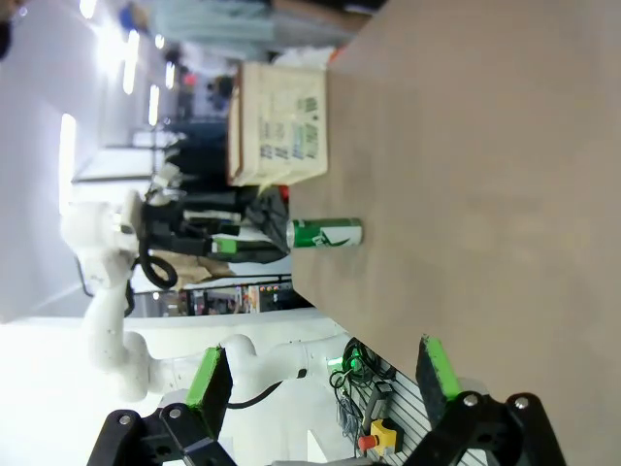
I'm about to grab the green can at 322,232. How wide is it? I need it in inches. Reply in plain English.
Edge to edge, the green can at 322,232 spans 2 in.
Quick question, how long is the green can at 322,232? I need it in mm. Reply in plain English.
Physically, the green can at 322,232 is about 137 mm in length.
